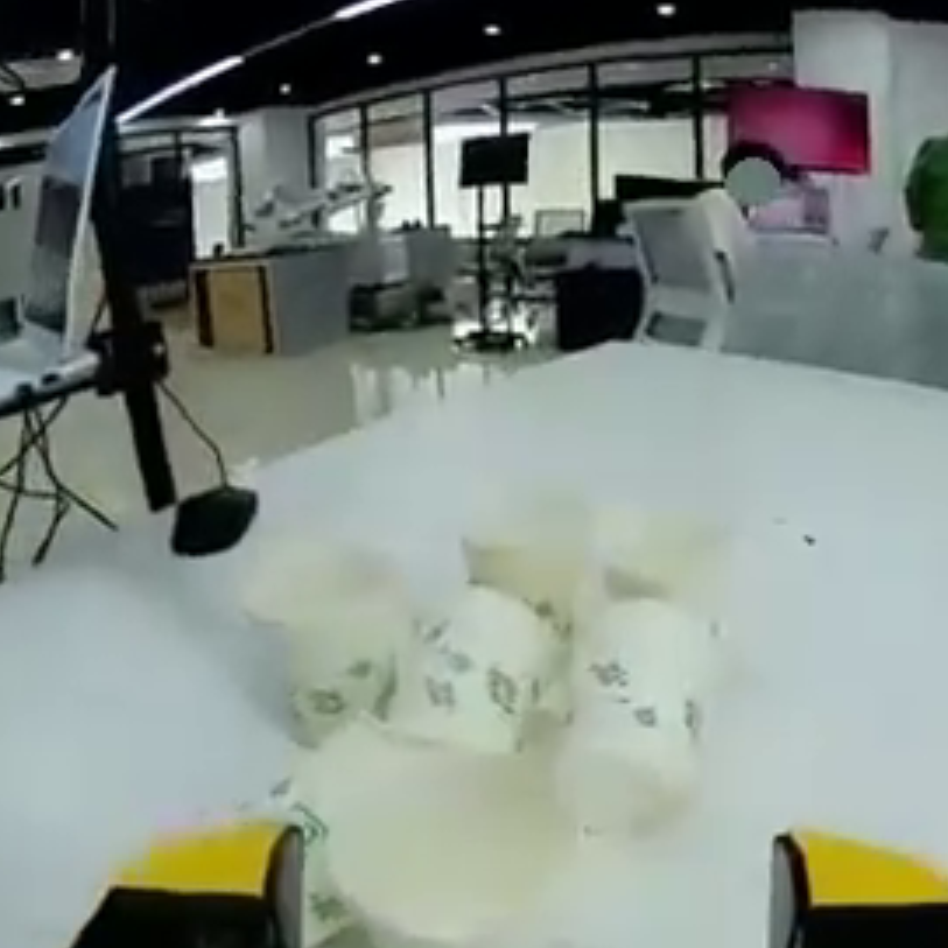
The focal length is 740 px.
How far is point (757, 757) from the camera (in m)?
0.329
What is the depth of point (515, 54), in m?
5.307
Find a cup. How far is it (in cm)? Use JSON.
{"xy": [484, 662], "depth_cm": 31.4}
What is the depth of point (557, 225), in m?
5.418
